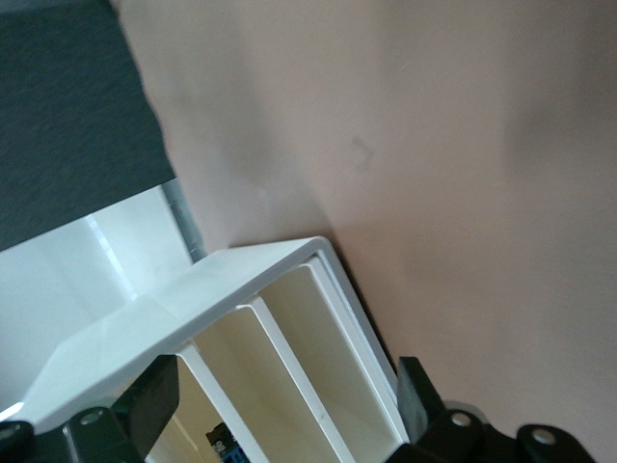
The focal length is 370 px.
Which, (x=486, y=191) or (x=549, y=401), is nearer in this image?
(x=486, y=191)

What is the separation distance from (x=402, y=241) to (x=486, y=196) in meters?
0.09

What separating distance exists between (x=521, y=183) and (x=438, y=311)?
131 millimetres

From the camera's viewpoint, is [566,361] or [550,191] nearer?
[550,191]

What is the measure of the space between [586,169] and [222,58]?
12.85 inches

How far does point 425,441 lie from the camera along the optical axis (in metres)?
0.09

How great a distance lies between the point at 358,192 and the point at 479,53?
0.14m

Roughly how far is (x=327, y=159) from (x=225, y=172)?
231mm

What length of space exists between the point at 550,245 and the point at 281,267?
21.0cm

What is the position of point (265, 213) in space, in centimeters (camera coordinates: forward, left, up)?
(45.9, 5.6, 2.7)

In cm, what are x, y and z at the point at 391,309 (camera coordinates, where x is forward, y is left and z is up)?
(34.0, -7.3, -6.7)

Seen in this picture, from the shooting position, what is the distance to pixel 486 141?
0.639 ft

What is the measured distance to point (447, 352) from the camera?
0.30 metres

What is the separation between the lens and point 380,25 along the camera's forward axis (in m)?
0.21

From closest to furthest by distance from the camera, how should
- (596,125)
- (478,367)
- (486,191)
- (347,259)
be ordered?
(596,125) < (486,191) < (478,367) < (347,259)

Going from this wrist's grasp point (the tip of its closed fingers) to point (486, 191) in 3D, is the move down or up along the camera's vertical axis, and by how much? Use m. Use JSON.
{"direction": "up", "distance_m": 0.087}

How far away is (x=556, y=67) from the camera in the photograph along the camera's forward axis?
0.509ft

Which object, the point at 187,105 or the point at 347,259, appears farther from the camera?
the point at 187,105

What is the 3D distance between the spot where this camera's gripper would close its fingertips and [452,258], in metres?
0.14

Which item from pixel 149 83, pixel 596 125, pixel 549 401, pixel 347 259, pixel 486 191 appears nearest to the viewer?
pixel 596 125

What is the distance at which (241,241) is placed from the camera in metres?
0.58

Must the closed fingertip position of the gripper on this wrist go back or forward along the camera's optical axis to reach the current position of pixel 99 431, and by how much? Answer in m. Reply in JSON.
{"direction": "back", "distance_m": 0.066}

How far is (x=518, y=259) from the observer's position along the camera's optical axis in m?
0.21

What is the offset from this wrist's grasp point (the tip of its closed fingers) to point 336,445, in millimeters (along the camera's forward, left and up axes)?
(211, -36, -150)

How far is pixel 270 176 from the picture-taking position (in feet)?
1.32

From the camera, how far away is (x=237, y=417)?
320mm

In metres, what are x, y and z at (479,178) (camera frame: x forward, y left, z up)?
(0.208, -0.094, 0.032)
